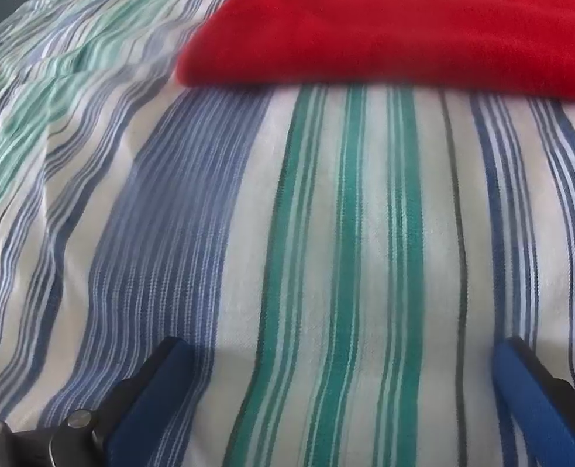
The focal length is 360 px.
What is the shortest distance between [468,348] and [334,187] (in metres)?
0.06

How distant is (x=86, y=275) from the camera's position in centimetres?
11.2

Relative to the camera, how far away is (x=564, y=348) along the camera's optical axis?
0.253ft

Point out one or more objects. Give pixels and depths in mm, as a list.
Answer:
- red knitted garment [451, 27]: 139 mm
- striped bedspread [345, 233]: 106 mm

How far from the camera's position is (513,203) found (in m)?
0.10

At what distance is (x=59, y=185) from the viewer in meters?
0.14

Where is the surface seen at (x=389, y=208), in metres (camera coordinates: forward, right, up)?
(0.107, 0.031, 0.008)

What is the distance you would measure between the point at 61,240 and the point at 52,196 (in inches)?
1.19

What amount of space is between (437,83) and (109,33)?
0.916 feet

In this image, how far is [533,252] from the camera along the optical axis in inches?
3.58

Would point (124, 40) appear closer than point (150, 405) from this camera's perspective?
No

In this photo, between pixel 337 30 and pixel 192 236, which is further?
pixel 337 30

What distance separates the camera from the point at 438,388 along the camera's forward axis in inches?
3.18

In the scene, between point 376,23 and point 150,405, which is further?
point 376,23

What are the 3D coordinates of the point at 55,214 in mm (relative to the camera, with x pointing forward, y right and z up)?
(132, -101, 8)

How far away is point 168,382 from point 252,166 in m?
0.08

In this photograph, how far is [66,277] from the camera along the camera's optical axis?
0.372ft

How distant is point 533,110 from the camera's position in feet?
0.39
